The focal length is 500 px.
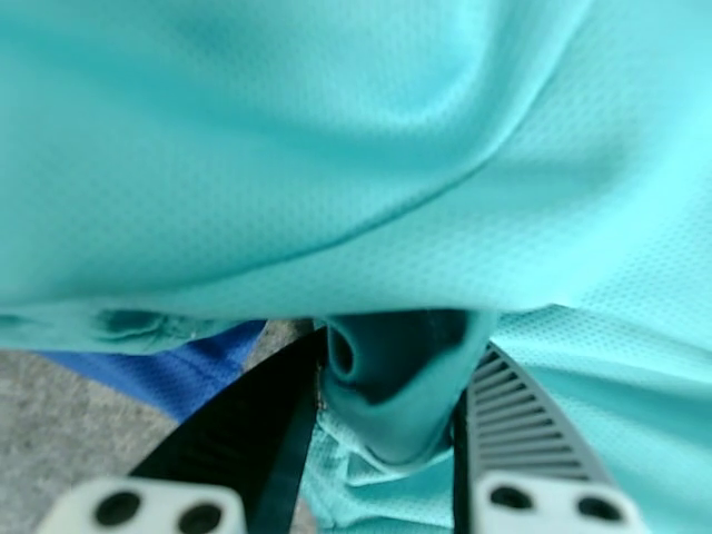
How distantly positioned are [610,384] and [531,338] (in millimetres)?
28

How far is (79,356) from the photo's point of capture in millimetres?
125

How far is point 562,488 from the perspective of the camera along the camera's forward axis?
0.07m

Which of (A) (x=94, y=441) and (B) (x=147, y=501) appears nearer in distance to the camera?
(B) (x=147, y=501)

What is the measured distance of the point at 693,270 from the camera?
113 mm

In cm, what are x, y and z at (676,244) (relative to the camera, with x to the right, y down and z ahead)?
(7.3, -0.4, 11.2)

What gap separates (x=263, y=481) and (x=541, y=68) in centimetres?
8.9

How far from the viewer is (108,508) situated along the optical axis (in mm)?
71

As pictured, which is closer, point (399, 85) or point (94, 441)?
point (399, 85)

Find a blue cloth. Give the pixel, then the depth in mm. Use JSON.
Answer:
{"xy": [168, 373], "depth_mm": 124}

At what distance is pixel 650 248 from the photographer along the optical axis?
0.11 meters

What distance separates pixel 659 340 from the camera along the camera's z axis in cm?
12.2

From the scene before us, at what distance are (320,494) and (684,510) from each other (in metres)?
0.10

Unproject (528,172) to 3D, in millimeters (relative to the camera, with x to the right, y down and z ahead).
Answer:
(36, -18, 100)

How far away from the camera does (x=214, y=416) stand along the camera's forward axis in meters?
0.10

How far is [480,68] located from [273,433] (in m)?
0.08

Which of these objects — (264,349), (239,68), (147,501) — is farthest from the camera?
(264,349)

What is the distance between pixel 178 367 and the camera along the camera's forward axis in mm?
124
